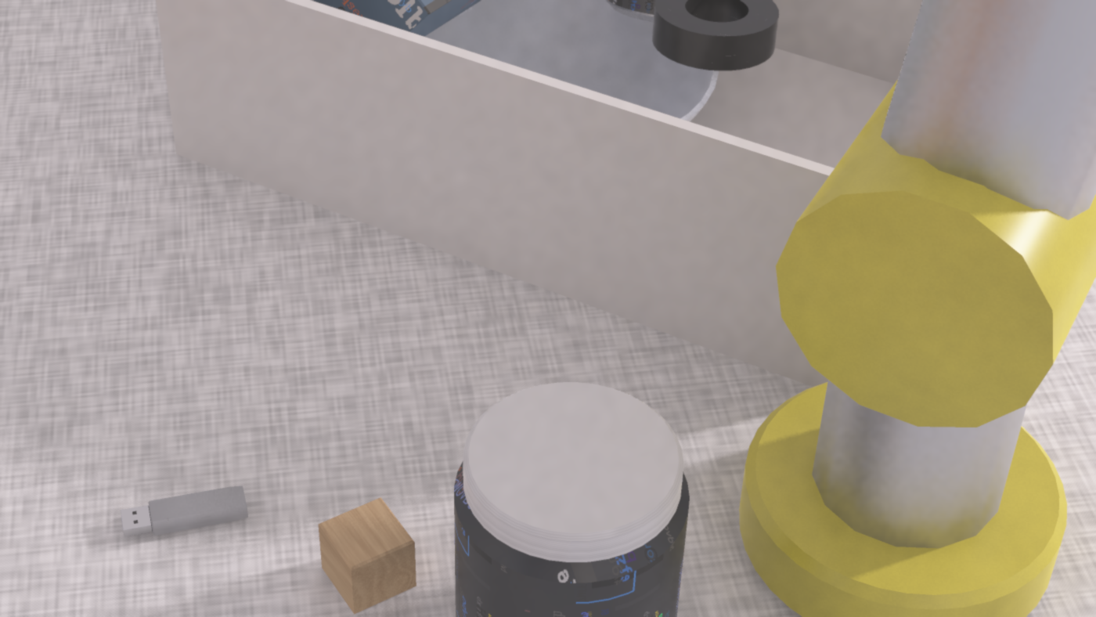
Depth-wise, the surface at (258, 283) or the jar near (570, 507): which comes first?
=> the jar near (570, 507)
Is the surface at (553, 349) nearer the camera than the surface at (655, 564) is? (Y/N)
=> N
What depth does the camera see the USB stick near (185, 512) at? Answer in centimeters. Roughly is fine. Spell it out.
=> seventy-eight centimetres
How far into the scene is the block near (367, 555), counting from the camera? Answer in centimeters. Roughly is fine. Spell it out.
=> seventy-three centimetres
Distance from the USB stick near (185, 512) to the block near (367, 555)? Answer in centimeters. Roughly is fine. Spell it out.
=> nine centimetres
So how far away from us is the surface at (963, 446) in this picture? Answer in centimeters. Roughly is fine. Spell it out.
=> seventy centimetres
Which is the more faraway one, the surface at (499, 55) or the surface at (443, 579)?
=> the surface at (499, 55)
